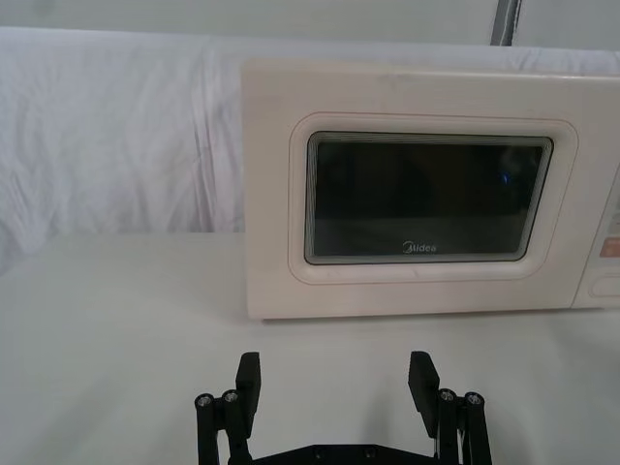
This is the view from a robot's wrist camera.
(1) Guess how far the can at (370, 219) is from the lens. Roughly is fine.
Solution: not in this picture
